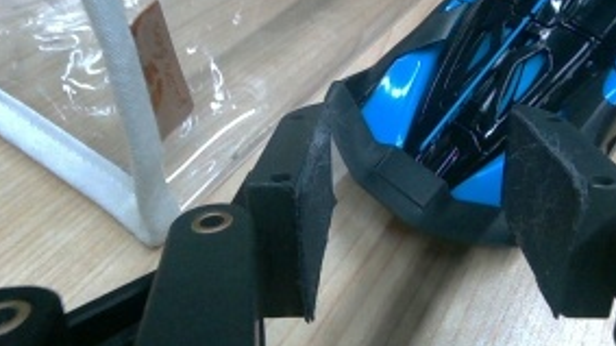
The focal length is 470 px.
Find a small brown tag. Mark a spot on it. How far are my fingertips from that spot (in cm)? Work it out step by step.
Where the fingertips would meet: pixel (416, 160), depth ~ 11.4 cm
Small brown tag: pixel (170, 92), depth ~ 11.8 cm
Forward = object depth - fingertip depth = 11.8 - 11.4 = 0.4 cm
Right of the fingertips ~ -6.1 cm
Down from the fingertips ~ -1.7 cm
Total distance = sqrt(forward**2 + right**2 + down**2) = sqrt(0.4**2 + (-6.1)**2 + (-1.7)**2) = 6.3 cm
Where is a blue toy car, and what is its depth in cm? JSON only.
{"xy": [560, 35], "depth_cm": 12.5}
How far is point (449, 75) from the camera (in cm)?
12.3
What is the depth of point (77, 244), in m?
0.125
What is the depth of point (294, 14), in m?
0.194
